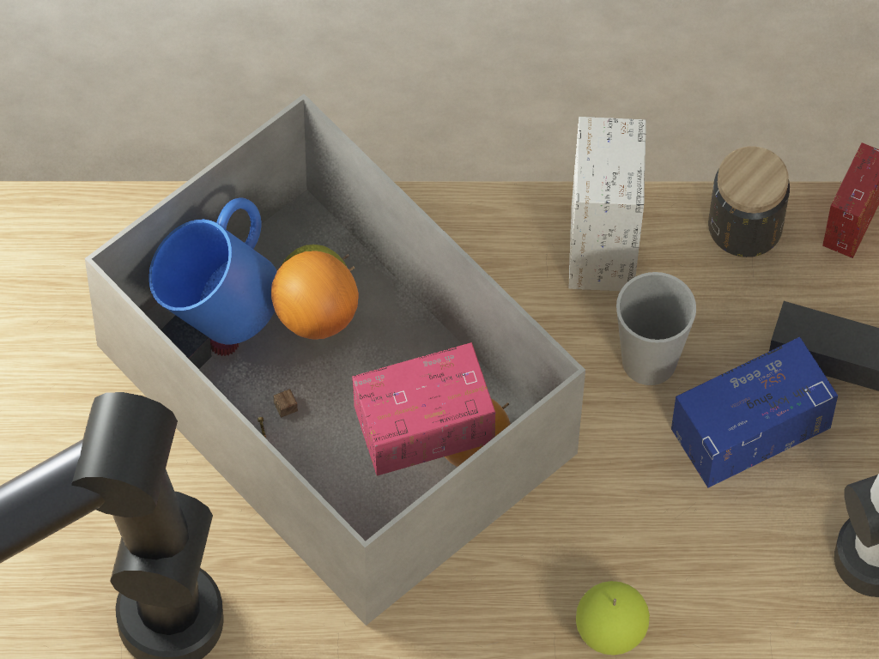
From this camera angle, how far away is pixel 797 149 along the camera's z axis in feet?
14.442

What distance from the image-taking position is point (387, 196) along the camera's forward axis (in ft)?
11.815

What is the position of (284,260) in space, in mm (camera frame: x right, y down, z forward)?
(-144, -64, 3675)

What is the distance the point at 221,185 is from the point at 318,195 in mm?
152

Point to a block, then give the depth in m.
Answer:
(285, 402), 3.640 m

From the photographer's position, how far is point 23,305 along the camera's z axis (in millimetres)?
3706

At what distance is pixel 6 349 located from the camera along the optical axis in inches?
145.05

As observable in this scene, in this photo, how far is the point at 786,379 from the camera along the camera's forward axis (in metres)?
3.601

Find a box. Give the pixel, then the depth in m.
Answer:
(607,202), 3.572 m

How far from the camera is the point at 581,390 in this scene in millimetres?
3523

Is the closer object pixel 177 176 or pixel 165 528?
pixel 165 528

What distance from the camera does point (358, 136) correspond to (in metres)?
4.370

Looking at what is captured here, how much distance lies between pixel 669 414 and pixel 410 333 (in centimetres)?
25.4

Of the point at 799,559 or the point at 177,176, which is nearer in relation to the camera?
the point at 799,559

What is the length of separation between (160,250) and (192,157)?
81.3 centimetres

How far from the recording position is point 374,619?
11.686ft

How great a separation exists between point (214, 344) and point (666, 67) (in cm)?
78.8

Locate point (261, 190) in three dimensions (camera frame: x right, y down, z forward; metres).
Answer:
(-0.167, -0.130, 3.693)
